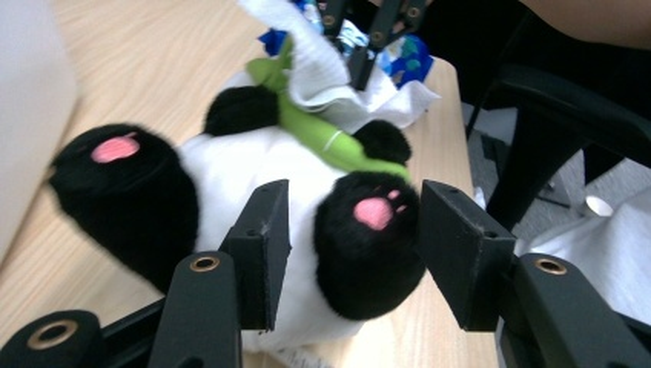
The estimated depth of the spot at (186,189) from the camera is 137 millimetres.
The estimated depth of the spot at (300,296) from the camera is 143 millimetres.
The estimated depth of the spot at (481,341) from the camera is 228 millimetres.
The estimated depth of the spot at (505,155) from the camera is 1502 millimetres.
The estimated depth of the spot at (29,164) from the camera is 219 millimetres.
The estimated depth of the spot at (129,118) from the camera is 302 millimetres.
